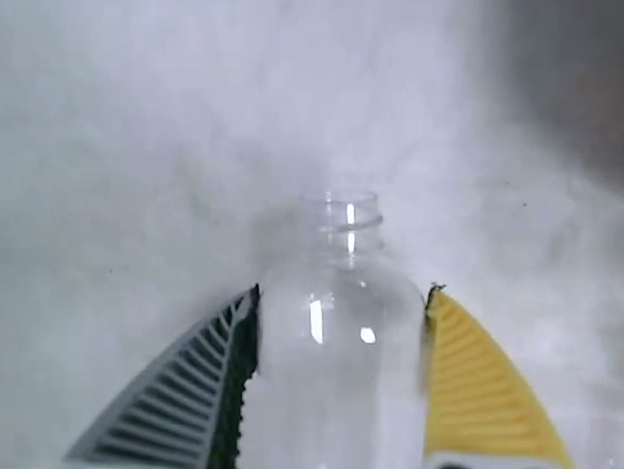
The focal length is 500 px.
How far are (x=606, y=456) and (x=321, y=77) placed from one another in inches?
5.39

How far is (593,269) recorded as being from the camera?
0.134 metres

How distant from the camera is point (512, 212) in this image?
0.131 meters

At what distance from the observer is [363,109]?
127 mm

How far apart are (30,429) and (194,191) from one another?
0.311 ft

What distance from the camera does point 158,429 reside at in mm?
84

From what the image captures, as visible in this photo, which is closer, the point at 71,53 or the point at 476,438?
the point at 476,438

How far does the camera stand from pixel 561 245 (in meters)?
0.133

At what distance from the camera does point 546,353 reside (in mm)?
141

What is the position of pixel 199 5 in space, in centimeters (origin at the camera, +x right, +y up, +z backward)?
(-2.8, 5.6, -12.3)

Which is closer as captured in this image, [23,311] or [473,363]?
[473,363]

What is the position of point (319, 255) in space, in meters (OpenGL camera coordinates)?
(0.002, -0.006, -0.137)

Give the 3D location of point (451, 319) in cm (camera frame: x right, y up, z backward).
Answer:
(3.2, -2.0, -11.6)

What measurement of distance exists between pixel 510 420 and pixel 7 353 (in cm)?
14.1

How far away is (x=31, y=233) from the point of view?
141mm

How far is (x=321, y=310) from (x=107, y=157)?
0.231 feet

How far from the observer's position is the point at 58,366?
15.2 centimetres

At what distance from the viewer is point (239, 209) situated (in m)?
0.136

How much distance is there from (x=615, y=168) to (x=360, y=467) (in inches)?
4.36

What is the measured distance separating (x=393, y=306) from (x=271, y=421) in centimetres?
5.2

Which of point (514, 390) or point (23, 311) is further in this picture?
point (23, 311)
